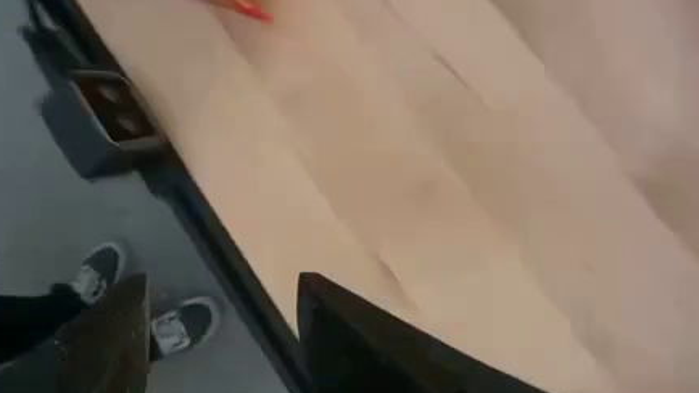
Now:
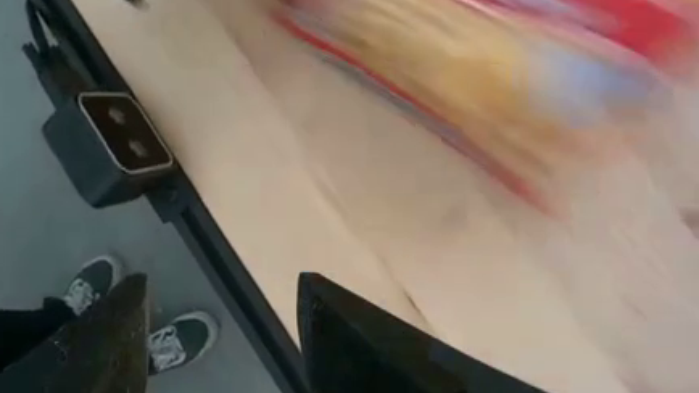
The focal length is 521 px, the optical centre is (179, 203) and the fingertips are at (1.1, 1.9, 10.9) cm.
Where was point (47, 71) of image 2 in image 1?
[44, 53]
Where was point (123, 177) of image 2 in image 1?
[114, 151]
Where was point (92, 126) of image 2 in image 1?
[85, 104]
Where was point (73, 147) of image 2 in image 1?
[67, 124]
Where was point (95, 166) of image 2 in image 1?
[88, 143]
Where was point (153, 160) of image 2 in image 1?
[141, 133]
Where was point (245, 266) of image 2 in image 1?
[242, 254]
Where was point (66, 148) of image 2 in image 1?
[61, 126]
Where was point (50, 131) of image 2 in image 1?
[46, 110]
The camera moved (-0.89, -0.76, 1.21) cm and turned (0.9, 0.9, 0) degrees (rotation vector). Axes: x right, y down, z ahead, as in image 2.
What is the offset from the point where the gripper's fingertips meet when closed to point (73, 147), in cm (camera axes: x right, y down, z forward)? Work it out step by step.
In image 1: (67, 124)
Lens distortion: small
Corrected for the turn = (67, 124) rotated by (-0.9, -0.9, 0) degrees = (59, 132)
Disparity in y = 132 - 147 = -15 px
Pixels from centre = 132 - 203 = -71 px
Depth = (focal length · move down - pixels from centre · move ahead) / disparity = (521 · (-0.76) - (-71) · 1.21) / (-15) = (-395.96 - (-85.91)) / (-15) = -310.05 / (-15) = 20.7 cm
Right of the camera = (x - centre x) · depth / focal length = (73 - 179) · 20.7 / 521 = -4.2 cm
Down from the camera = (y - centre y) · depth / focal length = (147 - 203) · 20.7 / 521 = -2.2 cm
From the fingertips = (right, down, depth) - fingertips = (-4.2, -2.2, 20.7) - (1.1, 1.9, 10.9) = (-5.3, -4.1, 9.8) cm
Would closing now pinch that exact spot? no
